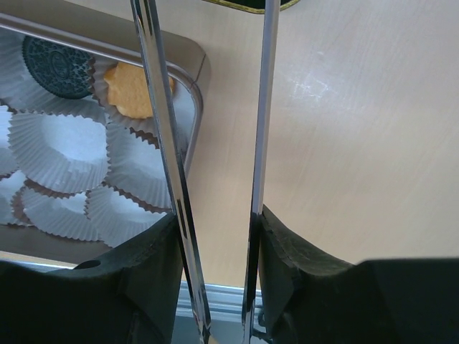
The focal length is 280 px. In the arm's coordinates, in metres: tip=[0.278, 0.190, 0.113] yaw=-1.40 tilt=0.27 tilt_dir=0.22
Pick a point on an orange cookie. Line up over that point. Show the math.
Orange cookie: pixel (128, 91)
Going straight down, the gripper lands at: (225, 135)
Gap right in the image ≈ -0.058 m
Gap up in the image ≈ 0.044 m
Image right, in the arm's axes = (cos(yaw), sin(yaw)) = (cos(-1.40), sin(-1.40)) = (0.170, -0.985)
Image up, in the arm's axes = (-sin(yaw), cos(yaw)) = (0.985, 0.170)
Move = gap right × image right + gap up × image up = -0.058 × (0.170, -0.985) + 0.044 × (0.985, 0.170) = (0.033, 0.065) m
New position = tip + move = (0.278, 0.190) + (0.033, 0.065) = (0.311, 0.255) m
Length of the move = √(0.033² + 0.065²) = 0.073 m
Lined up before moving (within 0.02 m)? 0.073 ≥ 0.02, so no
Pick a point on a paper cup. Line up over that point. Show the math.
Paper cup: pixel (59, 150)
Going straight down, the gripper lands at: (225, 135)
Gap right in the image ≈ -0.134 m
Gap up in the image ≈ -0.010 m
Image right, in the arm's axes = (cos(yaw), sin(yaw)) = (cos(-1.40), sin(-1.40)) = (0.170, -0.985)
Image up, in the arm's axes = (-sin(yaw), cos(yaw)) = (0.985, 0.170)
Move = gap right × image right + gap up × image up = -0.134 × (0.170, -0.985) + (-0.010) × (0.985, 0.170) = (-0.033, 0.130) m
New position = tip + move = (0.278, 0.190) + (-0.033, 0.130) = (0.245, 0.320) m
Length of the move = √((-0.033)² + 0.130²) = 0.134 m
Lined up before moving (within 0.02 m)? 0.134 ≥ 0.02, so no
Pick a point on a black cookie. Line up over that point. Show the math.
Black cookie: pixel (59, 67)
Going straight down, the gripper lands at: (225, 135)
Gap right in the image ≈ -0.101 m
Gap up in the image ≈ 0.058 m
Image right, in the arm's axes = (cos(yaw), sin(yaw)) = (cos(-1.40), sin(-1.40)) = (0.170, -0.985)
Image up, in the arm's axes = (-sin(yaw), cos(yaw)) = (0.985, 0.170)
Move = gap right × image right + gap up × image up = -0.101 × (0.170, -0.985) + 0.058 × (0.985, 0.170) = (0.040, 0.109) m
New position = tip + move = (0.278, 0.190) + (0.040, 0.109) = (0.318, 0.299) m
Length of the move = √(0.040² + 0.109²) = 0.116 m
Lined up before moving (within 0.02 m)? 0.116 ≥ 0.02, so no
